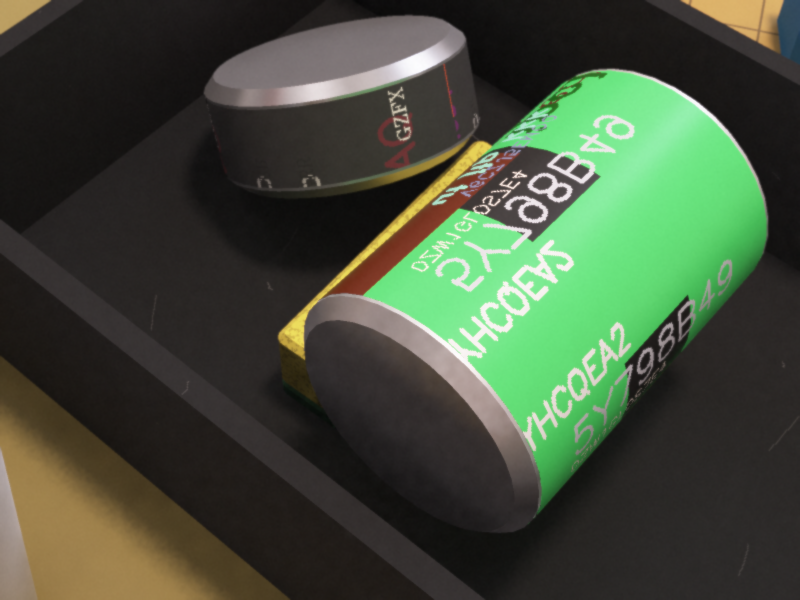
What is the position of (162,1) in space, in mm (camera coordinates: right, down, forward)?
(-77, -97, 435)

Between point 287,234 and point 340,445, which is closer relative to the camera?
point 340,445

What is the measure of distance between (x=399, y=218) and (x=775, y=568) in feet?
0.495

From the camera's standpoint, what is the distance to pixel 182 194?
17.90 inches

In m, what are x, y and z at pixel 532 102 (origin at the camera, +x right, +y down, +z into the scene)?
(0.047, -0.071, 0.478)

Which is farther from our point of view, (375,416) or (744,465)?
(744,465)

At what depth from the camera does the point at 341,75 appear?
39.3 centimetres

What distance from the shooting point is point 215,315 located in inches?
16.77

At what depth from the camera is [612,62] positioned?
0.437 meters

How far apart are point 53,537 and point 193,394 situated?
89mm

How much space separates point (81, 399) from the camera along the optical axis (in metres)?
0.388

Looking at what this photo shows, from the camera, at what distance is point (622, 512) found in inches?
15.30

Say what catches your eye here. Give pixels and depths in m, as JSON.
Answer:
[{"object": "can", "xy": [343, 106], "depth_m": 0.389}]

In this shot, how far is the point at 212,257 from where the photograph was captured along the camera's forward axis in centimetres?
43.9

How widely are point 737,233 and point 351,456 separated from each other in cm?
13.2

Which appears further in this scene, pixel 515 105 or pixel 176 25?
pixel 515 105

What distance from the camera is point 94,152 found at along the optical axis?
45.1 cm
